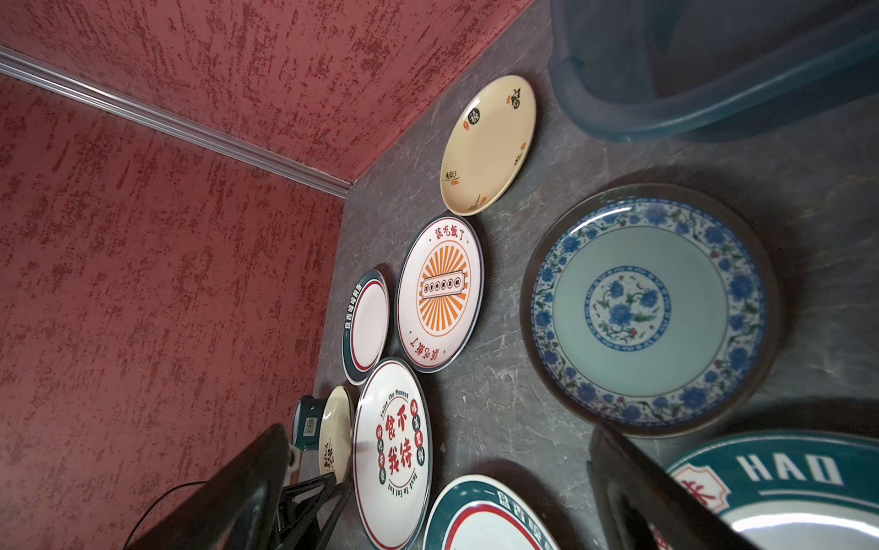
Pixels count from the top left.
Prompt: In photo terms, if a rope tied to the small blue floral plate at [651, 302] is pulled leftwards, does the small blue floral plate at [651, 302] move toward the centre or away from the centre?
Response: toward the centre

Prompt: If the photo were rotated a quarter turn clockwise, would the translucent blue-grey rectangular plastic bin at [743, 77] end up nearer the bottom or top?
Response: bottom

